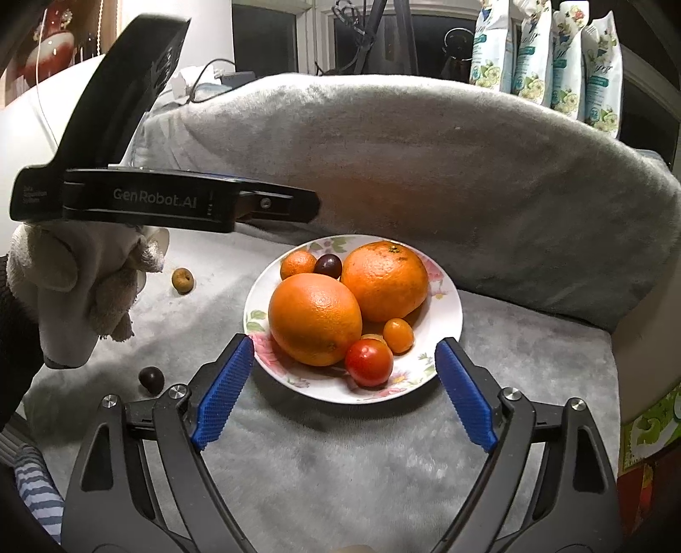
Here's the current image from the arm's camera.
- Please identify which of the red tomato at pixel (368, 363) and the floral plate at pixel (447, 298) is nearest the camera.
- the red tomato
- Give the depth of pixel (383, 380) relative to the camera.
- 14.9 cm
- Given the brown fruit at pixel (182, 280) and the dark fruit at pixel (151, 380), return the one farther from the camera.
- the brown fruit
